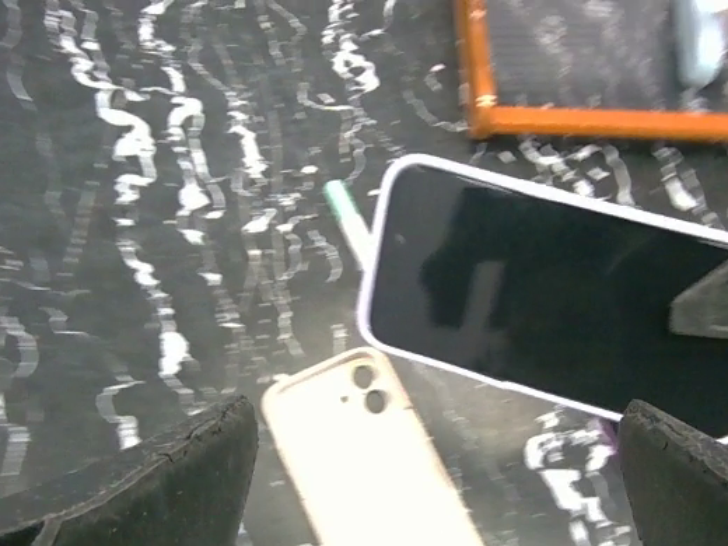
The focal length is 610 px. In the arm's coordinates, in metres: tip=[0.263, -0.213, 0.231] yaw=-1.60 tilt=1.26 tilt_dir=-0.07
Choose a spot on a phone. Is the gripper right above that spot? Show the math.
Phone: pixel (524, 280)
Where the gripper would land: (402, 511)
Error right in the image ≈ 0.034 m
Error up in the image ≈ 0.061 m
Image right, in the arm's axes = (cos(yaw), sin(yaw)) = (cos(-1.60), sin(-1.60)) = (-0.029, -1.000)
Image up, in the arm's axes = (-sin(yaw), cos(yaw)) = (1.000, -0.029)
Move = error right × image right + error up × image up = 0.034 × (-0.029, -1.000) + 0.061 × (1.000, -0.029) = (0.060, -0.036) m
Goal = tip + move = (0.263, -0.213) + (0.060, -0.036) = (0.323, -0.249) m
Distance to move = √(0.060² + (-0.036)²) = 0.070 m
Lined up (within 0.02 m)? 0.070 ≥ 0.02, so no
